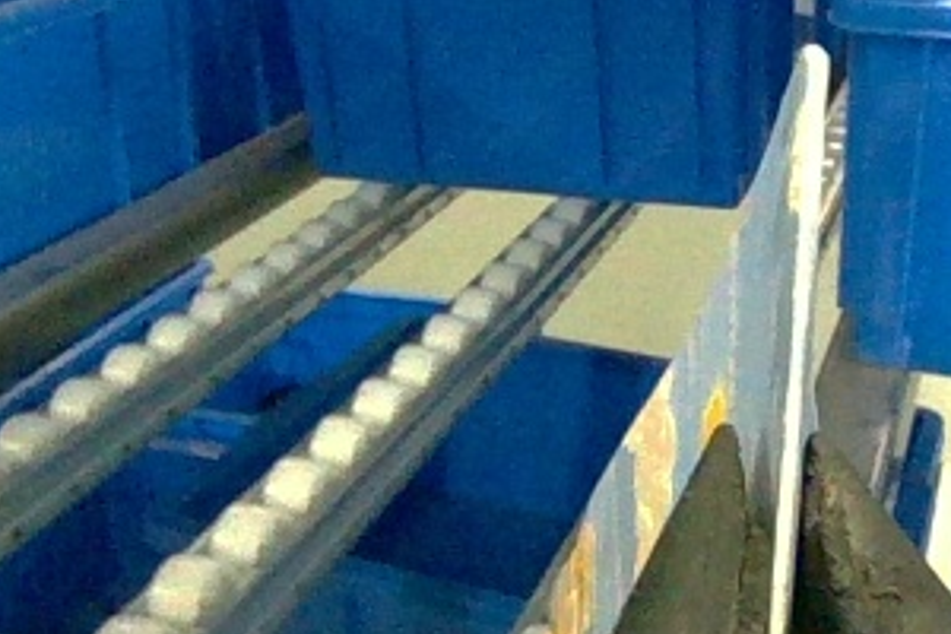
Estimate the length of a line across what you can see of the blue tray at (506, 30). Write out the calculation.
True span: about 32.2 cm
Edge pixels: (291, 27), (795, 36)
Span in pixels = sqrt((795 - 291)^2 + (36 - 27)^2) = 504 px
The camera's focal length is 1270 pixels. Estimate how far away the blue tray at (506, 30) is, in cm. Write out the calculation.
Distance = focal length * true span / span in pixels = 1270 * 32.2 / 504 = 81.1 cm
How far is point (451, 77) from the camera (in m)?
0.798
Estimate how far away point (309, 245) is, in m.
0.809
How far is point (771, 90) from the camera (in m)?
0.809
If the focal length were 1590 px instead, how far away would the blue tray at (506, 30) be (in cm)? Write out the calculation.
Distance = focal length * true span / span in pixels = 1590 * 32.2 / 504 = 101.6 cm
